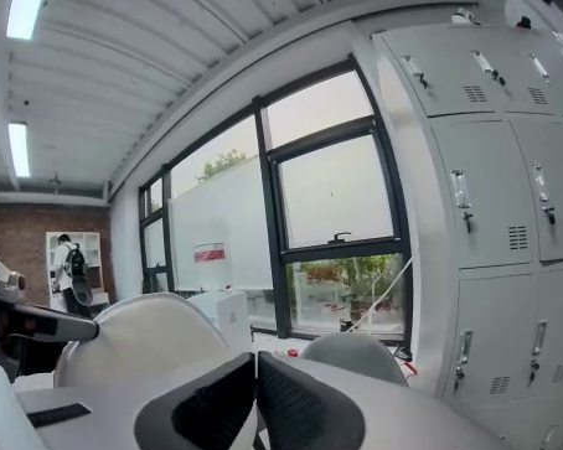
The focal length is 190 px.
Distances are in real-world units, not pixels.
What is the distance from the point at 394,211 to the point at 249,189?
1237 millimetres

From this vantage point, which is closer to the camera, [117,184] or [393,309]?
[393,309]

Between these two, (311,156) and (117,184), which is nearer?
(311,156)

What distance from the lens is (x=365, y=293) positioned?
1266mm

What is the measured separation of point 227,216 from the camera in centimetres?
190.1

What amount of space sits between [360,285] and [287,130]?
1.450m

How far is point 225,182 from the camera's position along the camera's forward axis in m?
1.966

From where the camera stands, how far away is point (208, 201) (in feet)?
6.771

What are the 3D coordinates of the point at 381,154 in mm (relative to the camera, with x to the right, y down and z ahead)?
(699, -505, 1249)

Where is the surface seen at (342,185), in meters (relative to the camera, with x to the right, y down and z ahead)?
(0.452, -0.297, 1.381)

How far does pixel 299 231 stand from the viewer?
151.6 cm

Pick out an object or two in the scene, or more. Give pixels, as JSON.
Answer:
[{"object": "cushion", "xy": [138, 336]}]

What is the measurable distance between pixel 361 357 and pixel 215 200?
6.447 feet

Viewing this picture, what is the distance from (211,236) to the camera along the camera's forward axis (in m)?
1.115

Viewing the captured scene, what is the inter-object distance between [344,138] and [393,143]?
0.378m

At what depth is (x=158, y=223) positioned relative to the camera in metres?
2.575

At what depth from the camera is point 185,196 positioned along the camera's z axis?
230.0 cm

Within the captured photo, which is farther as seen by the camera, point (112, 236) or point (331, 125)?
point (112, 236)
